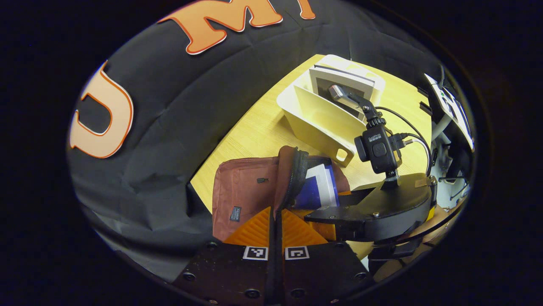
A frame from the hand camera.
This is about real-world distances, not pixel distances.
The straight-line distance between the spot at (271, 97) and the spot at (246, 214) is 55.9 centimetres.
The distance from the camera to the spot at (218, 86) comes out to 33.2 centimetres.
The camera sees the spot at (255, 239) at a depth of 8.3 centimetres.
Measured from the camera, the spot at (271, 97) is 58.9 centimetres away.
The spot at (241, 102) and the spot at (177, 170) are 40.9 centimetres apart.
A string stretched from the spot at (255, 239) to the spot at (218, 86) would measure 42.1 centimetres.
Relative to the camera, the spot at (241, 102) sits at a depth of 49.8 centimetres.
